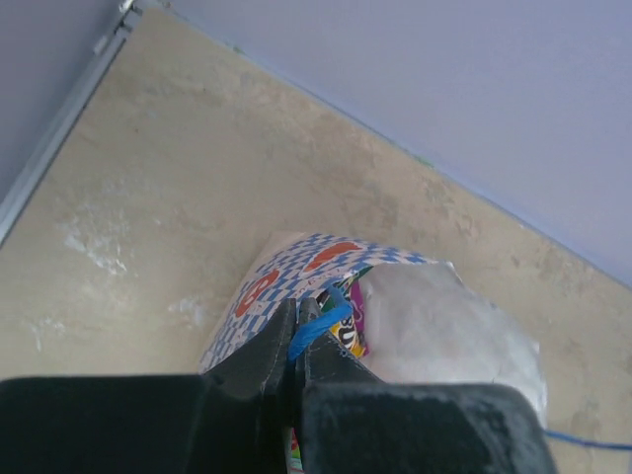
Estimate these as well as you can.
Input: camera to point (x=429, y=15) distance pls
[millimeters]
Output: 401
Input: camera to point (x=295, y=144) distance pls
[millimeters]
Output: 555
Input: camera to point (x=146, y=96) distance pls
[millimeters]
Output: 485
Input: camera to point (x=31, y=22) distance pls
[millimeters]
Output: 358
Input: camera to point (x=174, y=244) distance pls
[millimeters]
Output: 478
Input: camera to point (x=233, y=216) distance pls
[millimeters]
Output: 510
